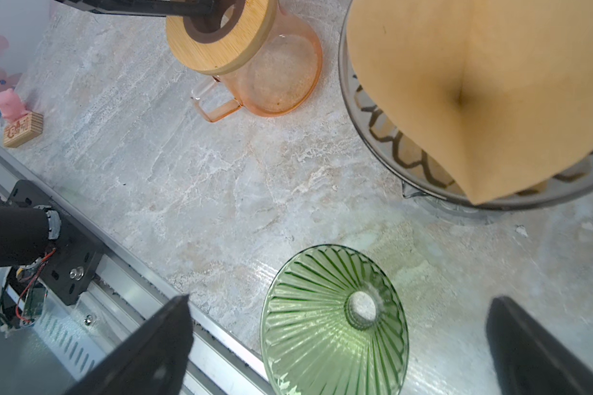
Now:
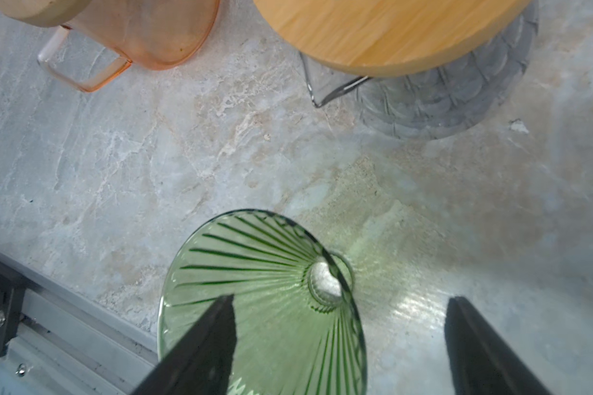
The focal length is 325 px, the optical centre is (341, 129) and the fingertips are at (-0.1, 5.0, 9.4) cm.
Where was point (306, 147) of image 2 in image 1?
[364, 203]
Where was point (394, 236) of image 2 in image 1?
[419, 286]
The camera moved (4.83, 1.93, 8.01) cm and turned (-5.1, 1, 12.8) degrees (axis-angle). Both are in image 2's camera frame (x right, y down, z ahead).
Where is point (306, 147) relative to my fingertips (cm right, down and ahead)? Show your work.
Match in image 1: (364, 203)
Lens distortion: small
Corrected for the turn = (364, 203) rotated by (5.1, -1, -12.8) degrees = (370, 167)
Parallax in x = 370 - 306 = 64 px
Pixels from centre = 370 - 341 = 29 px
Depth = (focal length * move right - pixels from centre * move ahead) / parallax = (325 * 4.83 - 29 * 8.01) / 64 = (1569.75 - 232.29) / 64 = 1337.46 / 64 = 20.9 cm
Right of the camera = (x - centre x) * depth / focal length = (306 - 341) * 20.9 / 325 = -2.3 cm
Down from the camera = (y - centre y) * depth / focal length = (147 - 129) * 20.9 / 325 = 1.2 cm
Offset = (right, down, depth) - fingertips = (-2.3, 1.2, 20.9) - (-0.1, 5.0, 9.4) = (-2.2, -3.8, 11.5) cm
Between the fingers? no
